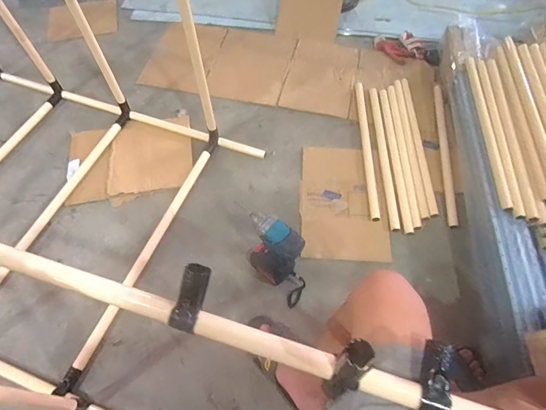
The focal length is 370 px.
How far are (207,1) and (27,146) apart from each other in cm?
95.6

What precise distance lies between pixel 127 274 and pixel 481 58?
1.292 meters

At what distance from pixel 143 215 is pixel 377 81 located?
0.947m

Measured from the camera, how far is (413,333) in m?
0.461

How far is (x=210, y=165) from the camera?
1199 millimetres

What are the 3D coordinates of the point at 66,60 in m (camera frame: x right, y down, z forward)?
(-0.833, -0.584, 1.492)

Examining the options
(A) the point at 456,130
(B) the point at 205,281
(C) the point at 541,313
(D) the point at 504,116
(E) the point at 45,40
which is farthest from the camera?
(E) the point at 45,40

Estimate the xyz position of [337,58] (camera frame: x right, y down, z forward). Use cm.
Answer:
(25.6, -57.8, 146.1)

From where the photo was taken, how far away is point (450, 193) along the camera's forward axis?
112.8 centimetres

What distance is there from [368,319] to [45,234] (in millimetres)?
990

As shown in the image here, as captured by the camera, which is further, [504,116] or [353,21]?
[353,21]

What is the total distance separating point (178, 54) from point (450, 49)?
98.8 centimetres

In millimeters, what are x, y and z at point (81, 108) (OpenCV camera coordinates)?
(-670, -337, 1290)

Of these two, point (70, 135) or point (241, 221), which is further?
point (70, 135)

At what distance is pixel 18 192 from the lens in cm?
116.8

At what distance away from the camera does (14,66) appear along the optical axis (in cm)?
152.8

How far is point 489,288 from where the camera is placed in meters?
0.957

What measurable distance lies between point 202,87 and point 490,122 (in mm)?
849

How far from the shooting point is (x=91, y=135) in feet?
4.135

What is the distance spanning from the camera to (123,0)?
169.1cm

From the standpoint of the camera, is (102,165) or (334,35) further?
(334,35)

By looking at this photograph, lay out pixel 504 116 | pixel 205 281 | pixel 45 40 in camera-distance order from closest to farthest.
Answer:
pixel 205 281 < pixel 504 116 < pixel 45 40

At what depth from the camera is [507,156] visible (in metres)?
1.018
